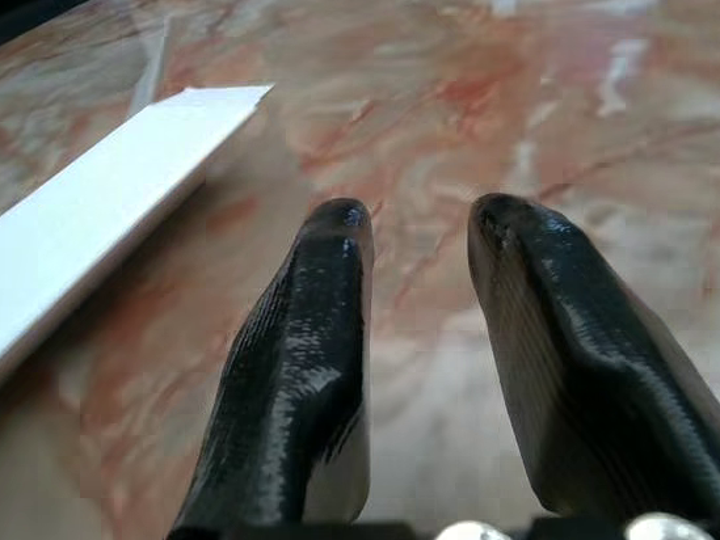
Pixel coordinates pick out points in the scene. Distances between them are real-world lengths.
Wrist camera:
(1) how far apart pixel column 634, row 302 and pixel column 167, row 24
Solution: ~0.672 m
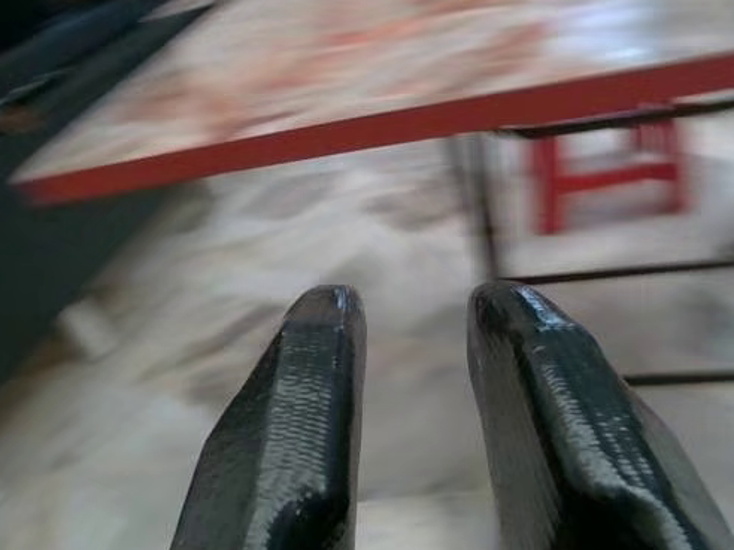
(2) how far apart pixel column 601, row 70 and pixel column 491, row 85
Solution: ~0.049 m
